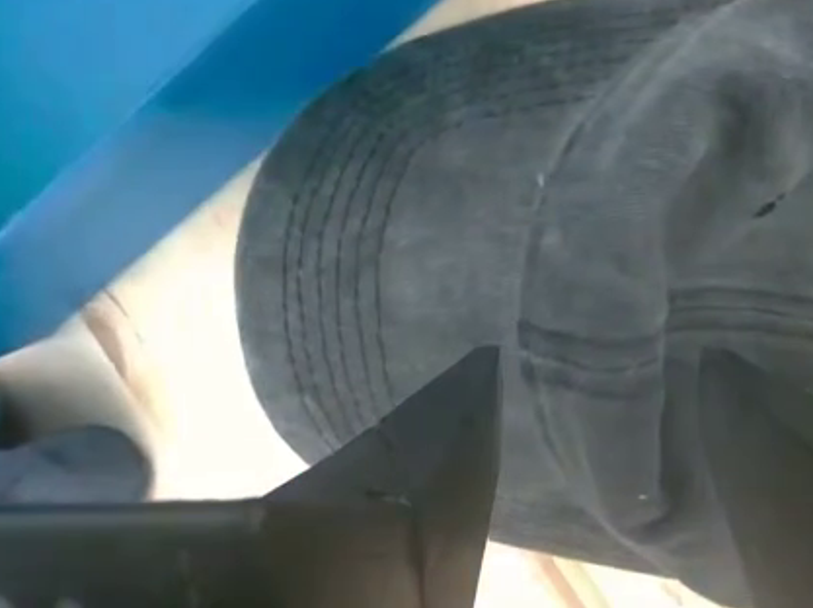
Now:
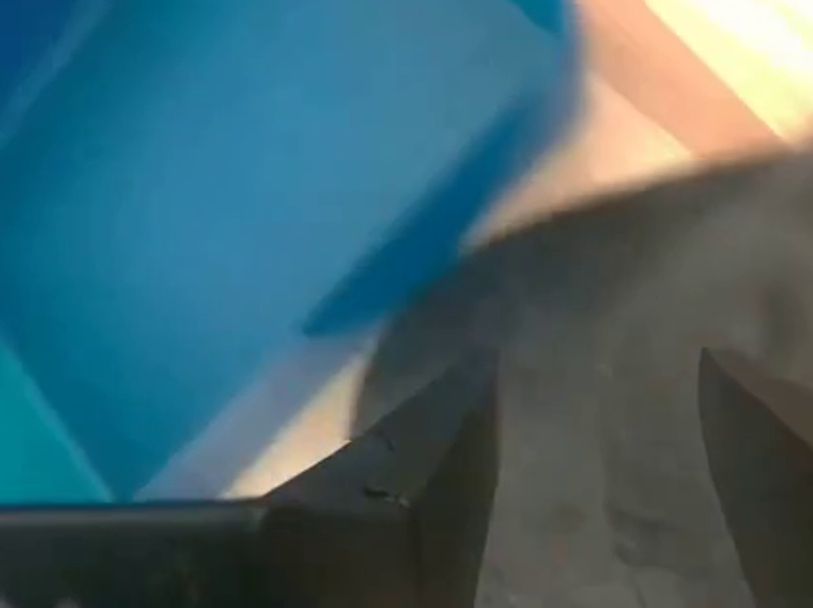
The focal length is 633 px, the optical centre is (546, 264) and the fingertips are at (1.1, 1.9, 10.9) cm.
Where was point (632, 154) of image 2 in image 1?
out of view
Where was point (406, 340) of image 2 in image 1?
[315, 132]
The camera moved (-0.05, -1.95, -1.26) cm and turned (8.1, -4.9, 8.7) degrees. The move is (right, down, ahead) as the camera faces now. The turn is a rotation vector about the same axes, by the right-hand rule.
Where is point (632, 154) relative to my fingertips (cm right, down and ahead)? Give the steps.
Match in image 1: out of view, so can't triangulate
Estimated depth ≈ 19.0 cm
Right of the camera = (x - centre x) * depth / focal length = (632 - 546) * 19.0 / 633 = 2.6 cm
Down from the camera = (y - centre y) * depth / focal length = (154 - 264) * 19.0 / 633 = -3.3 cm
Offset = (right, down, depth) - fingertips = (2.6, -3.3, 19.0) - (1.1, 1.9, 10.9) = (1.5, -5.2, 8.1) cm
If I closed now, would that point be between the fingertips? no
